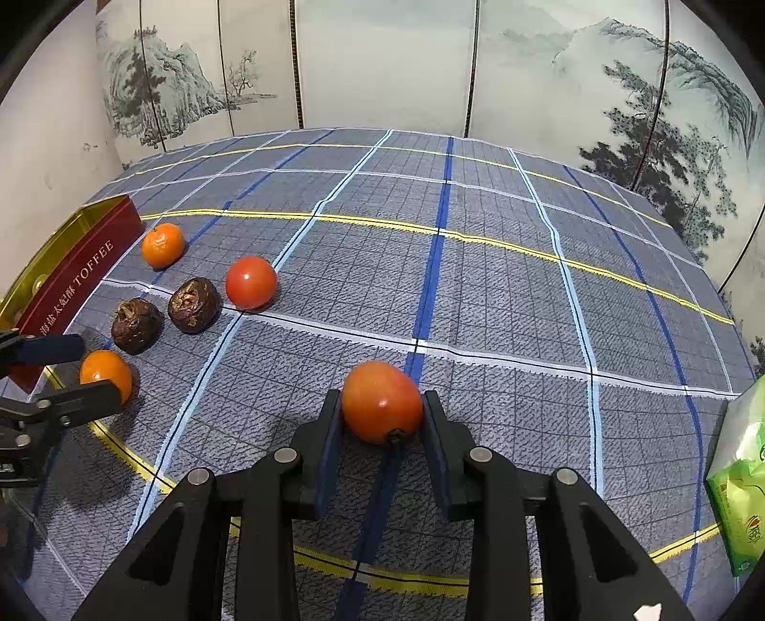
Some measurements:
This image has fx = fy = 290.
What's the actual width across the tomato (cm)? Format: JSON
Answer: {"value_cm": 2.9}
